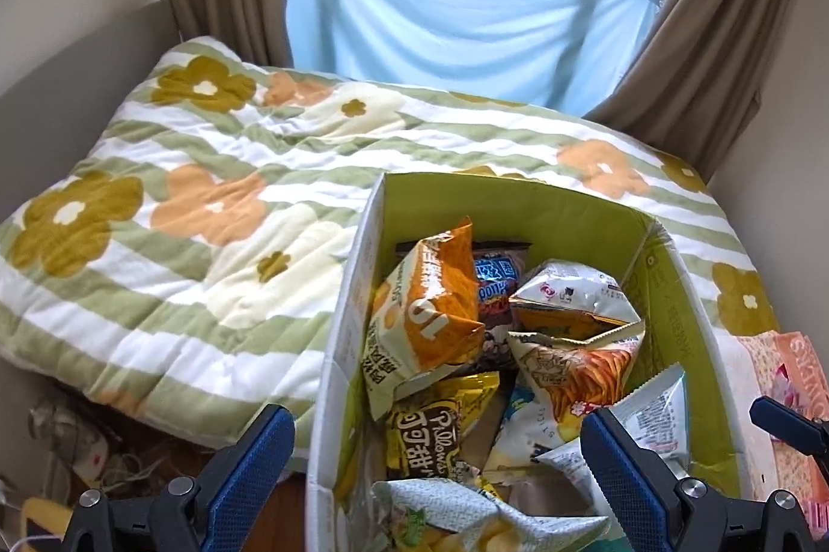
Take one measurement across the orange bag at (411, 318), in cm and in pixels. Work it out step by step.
Real size ~ 6.9 cm
Opposite edges: (367, 324), (478, 311)
Size in the image = sqrt((478 - 367)**2 + (324 - 311)**2) = 112 px
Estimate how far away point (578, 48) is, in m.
1.058
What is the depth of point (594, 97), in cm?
121.6
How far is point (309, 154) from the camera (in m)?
0.769
